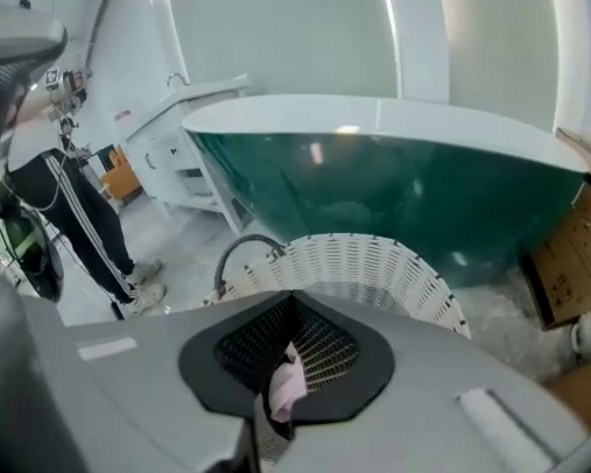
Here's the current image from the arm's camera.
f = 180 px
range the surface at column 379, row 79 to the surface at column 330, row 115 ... 14in
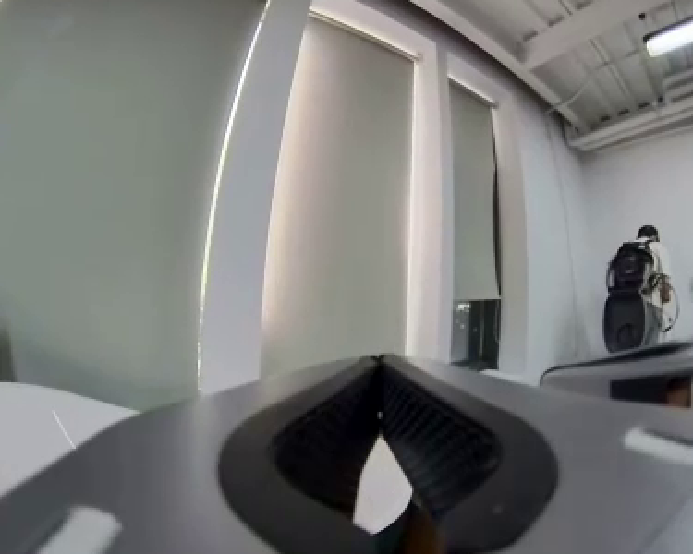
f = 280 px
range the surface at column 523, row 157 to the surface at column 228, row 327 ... 83in
